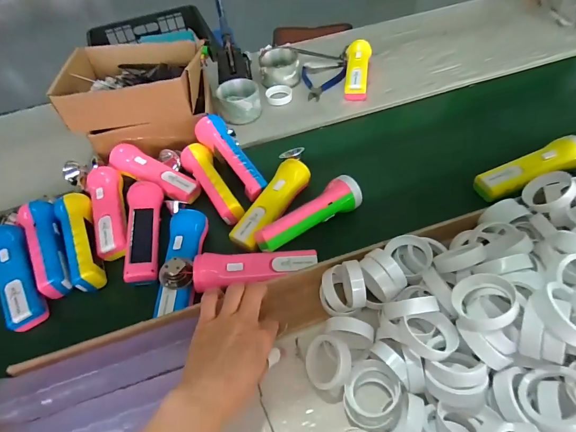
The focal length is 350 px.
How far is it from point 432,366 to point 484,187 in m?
0.30

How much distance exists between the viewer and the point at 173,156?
61.1 centimetres

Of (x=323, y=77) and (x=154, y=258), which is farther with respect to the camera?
(x=323, y=77)

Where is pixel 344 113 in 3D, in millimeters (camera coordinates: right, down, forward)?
(112, -204, 702)

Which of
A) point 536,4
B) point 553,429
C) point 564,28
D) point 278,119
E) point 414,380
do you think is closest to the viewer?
point 553,429

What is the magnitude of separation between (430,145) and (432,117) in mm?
56

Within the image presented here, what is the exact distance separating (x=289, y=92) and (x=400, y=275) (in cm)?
48.4

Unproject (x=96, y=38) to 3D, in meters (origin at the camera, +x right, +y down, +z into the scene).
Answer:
(-0.709, -0.659, 1.311)

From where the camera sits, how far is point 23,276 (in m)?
0.47

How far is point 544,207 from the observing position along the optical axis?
425 mm

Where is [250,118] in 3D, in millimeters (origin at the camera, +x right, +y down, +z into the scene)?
(-73, -191, 692)

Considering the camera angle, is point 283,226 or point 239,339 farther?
point 283,226

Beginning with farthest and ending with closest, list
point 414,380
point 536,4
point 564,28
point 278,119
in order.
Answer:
point 536,4
point 564,28
point 278,119
point 414,380

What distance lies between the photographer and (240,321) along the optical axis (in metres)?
0.34

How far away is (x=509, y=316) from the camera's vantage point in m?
0.30

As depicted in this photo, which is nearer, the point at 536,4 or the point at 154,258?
the point at 154,258

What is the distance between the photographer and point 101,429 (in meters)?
0.34

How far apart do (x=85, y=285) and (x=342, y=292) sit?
33.6cm

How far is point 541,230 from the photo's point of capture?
414 mm

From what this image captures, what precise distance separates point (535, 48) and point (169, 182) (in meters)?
0.83

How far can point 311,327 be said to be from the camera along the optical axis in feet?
1.38

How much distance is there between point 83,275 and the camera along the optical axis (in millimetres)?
455
